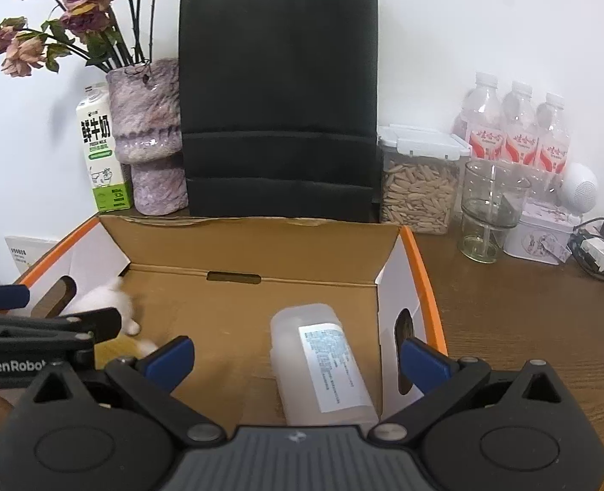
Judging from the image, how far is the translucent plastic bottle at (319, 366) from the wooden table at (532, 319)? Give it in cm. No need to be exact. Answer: 25cm
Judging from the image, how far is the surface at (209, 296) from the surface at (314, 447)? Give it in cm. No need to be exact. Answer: 27cm
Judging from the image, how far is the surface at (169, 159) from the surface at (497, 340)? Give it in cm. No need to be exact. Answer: 48cm
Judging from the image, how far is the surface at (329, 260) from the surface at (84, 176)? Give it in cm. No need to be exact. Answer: 64cm
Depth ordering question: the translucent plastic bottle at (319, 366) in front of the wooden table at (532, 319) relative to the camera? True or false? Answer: True
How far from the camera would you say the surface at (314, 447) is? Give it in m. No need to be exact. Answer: 0.05m
